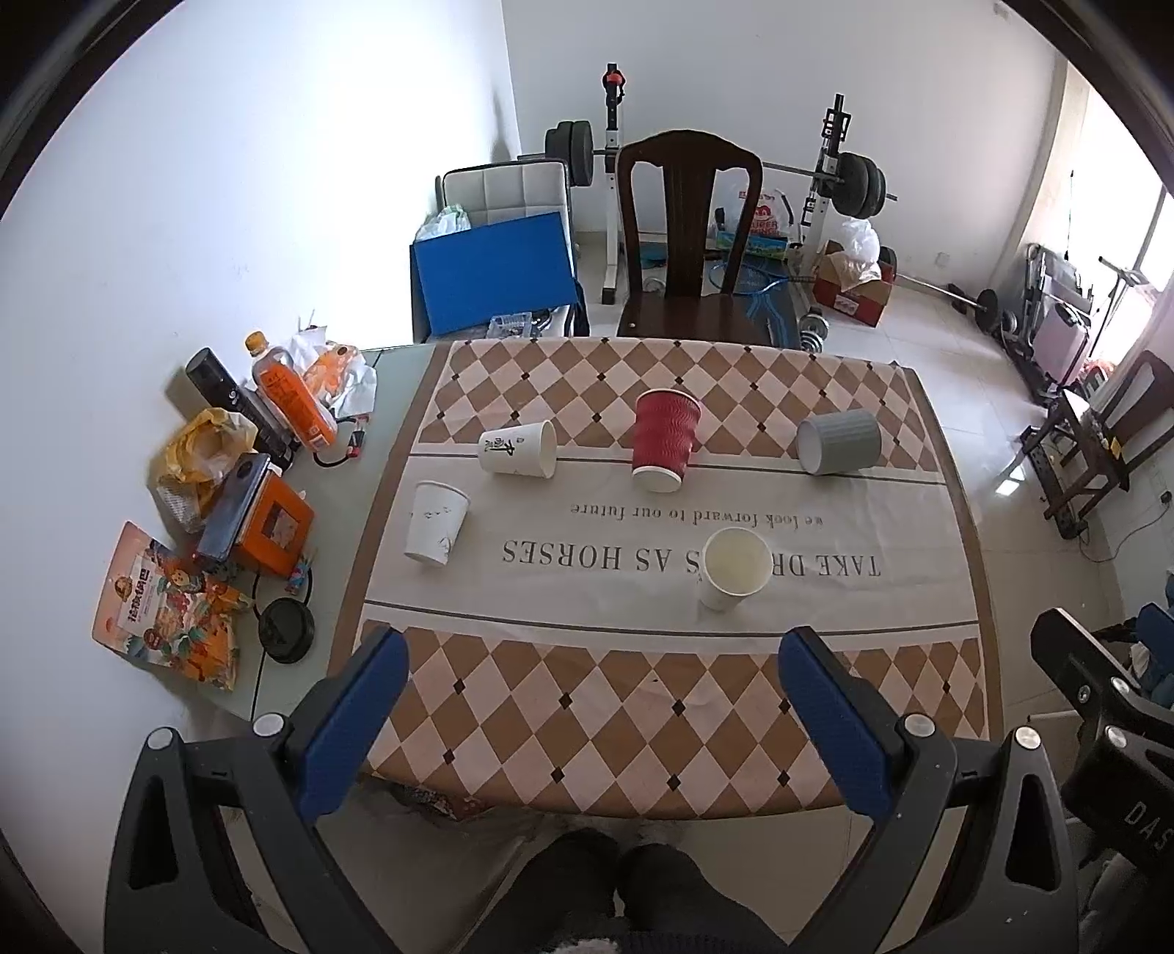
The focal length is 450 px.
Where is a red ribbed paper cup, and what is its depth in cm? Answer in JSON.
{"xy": [664, 438], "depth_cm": 53.5}
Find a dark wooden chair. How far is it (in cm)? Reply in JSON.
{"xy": [686, 219], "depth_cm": 111.9}
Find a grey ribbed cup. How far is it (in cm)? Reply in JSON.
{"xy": [839, 442], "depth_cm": 51.6}
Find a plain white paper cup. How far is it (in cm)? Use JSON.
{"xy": [734, 569], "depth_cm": 44.1}
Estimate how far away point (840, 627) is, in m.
0.465
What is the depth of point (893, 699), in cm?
40.9
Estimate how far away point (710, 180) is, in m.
1.029
